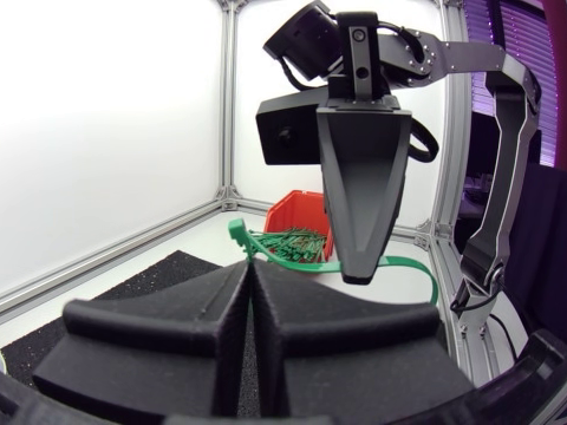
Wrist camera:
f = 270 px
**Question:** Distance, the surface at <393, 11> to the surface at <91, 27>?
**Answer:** around 80.1 centimetres

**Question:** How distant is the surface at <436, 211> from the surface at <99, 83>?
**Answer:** around 91.8 centimetres

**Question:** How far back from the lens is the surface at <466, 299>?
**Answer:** around 36.1 centimetres

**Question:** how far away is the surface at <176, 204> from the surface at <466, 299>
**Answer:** around 75.2 centimetres

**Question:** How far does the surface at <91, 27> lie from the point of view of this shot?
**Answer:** around 34.1 centimetres

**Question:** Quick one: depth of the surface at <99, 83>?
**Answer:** around 41.4 centimetres

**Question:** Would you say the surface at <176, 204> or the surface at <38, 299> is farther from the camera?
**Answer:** the surface at <176, 204>

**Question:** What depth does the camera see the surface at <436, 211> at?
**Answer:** around 69.6 centimetres

